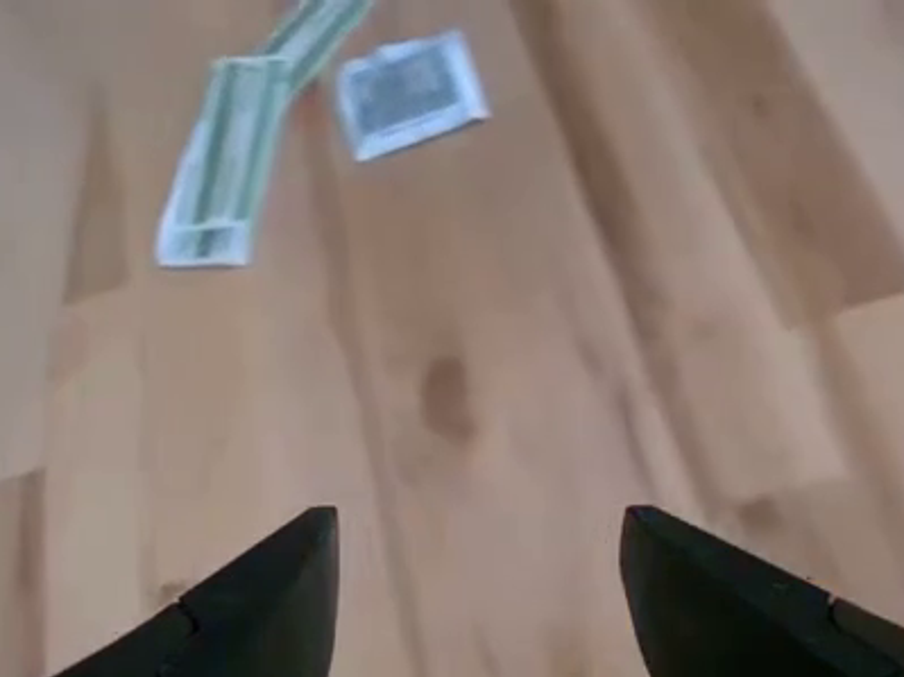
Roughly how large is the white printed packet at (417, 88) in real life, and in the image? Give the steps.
Actual span ≈ 5.7 cm
Edge pixels: (341, 114), (474, 70)
Span in the image = √((474 - 341)² + (114 - 70)²) = 140 px
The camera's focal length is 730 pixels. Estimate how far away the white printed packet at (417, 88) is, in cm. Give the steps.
Distance from the camera = focal length × actual span / span in the image = 730 × 5.7 / 140 = 29.7 cm
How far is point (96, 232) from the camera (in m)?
0.313
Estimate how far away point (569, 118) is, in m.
0.276
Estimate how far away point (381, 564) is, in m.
0.231
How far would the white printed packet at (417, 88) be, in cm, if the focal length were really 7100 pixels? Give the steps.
Distance from the camera = focal length × actual span / span in the image = 7100 × 5.7 / 140 = 289.1 cm
